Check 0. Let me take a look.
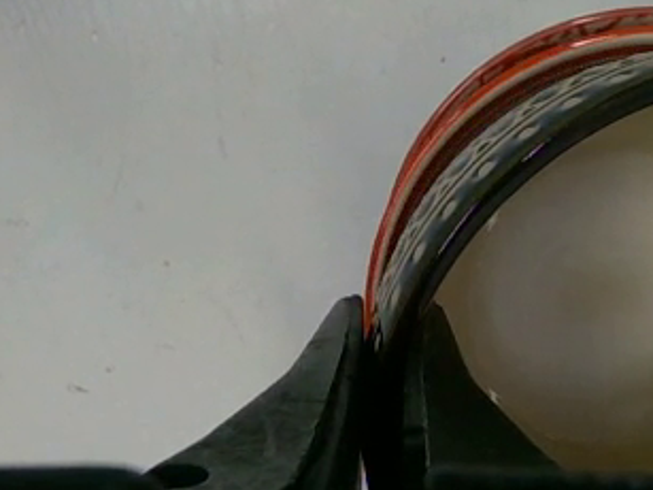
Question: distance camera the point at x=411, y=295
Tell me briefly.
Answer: Its depth is about 0.120 m.

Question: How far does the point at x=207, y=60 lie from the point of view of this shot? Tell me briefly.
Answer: Depth: 0.244 m.

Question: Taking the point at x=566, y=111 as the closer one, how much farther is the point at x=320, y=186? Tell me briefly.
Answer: The point at x=320, y=186 is 0.138 m farther back.

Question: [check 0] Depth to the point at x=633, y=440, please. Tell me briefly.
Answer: It's 0.166 m away.

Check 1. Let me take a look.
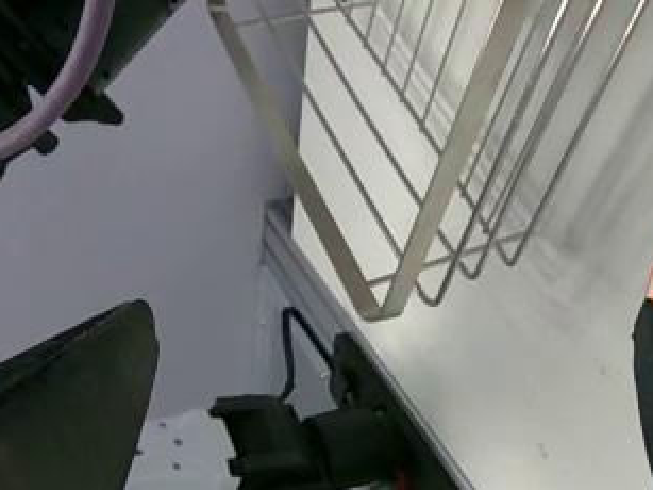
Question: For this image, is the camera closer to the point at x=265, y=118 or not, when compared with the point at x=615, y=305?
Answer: no

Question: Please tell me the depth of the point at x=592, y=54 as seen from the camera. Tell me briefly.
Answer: 0.399 m, roughly.

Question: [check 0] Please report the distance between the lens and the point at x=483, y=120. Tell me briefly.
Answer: It's about 0.140 m away.

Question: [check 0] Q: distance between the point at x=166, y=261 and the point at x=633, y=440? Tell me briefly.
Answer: 0.155 m or so.

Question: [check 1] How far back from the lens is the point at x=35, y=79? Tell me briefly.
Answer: Roughly 0.334 m from the viewpoint.

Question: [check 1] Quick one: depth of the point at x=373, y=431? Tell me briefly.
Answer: It's about 0.648 m away.

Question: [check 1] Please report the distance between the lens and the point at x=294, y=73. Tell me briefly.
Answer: The point at x=294, y=73 sits about 0.789 m away.

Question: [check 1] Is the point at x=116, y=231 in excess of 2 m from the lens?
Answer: no

